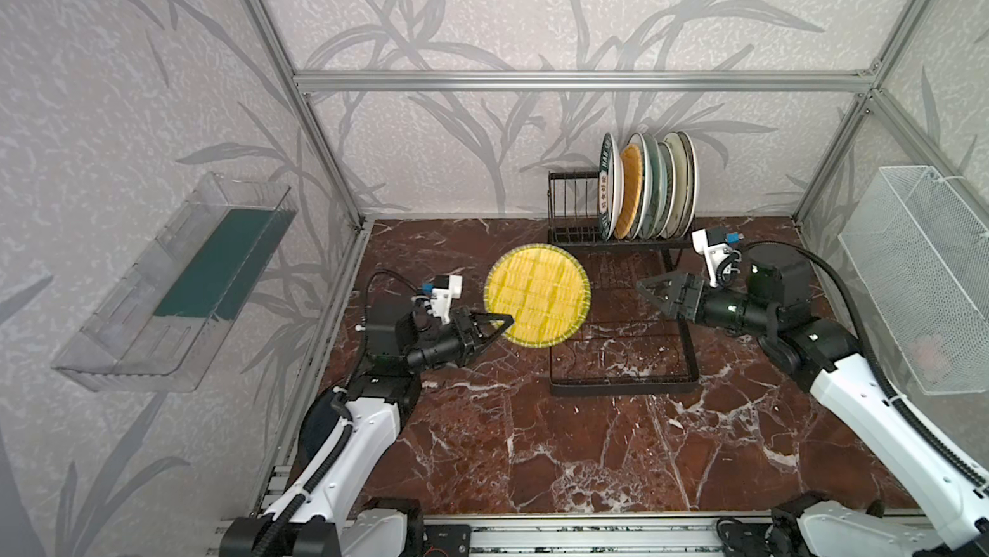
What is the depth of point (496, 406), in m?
0.92
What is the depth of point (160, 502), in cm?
67.4
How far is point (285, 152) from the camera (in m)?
0.98
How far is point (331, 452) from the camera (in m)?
0.50
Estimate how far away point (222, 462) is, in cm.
79.3
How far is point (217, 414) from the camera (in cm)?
79.2
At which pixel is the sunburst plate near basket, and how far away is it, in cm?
(674, 137), 84.8 cm
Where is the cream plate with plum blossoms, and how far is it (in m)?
(686, 169), 0.792 m
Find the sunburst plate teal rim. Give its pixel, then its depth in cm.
(687, 144), 81.1 cm
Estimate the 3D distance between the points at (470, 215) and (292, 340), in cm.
51.9
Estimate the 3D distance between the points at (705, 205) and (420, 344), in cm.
89.0
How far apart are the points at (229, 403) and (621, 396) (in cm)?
71.1
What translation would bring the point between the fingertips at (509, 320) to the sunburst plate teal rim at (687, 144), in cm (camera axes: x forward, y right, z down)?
3.2, 30.6, -30.2
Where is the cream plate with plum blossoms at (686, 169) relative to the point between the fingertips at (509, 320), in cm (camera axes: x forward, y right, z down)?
1.4, 30.0, -25.6
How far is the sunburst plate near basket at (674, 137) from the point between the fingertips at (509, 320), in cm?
44.0
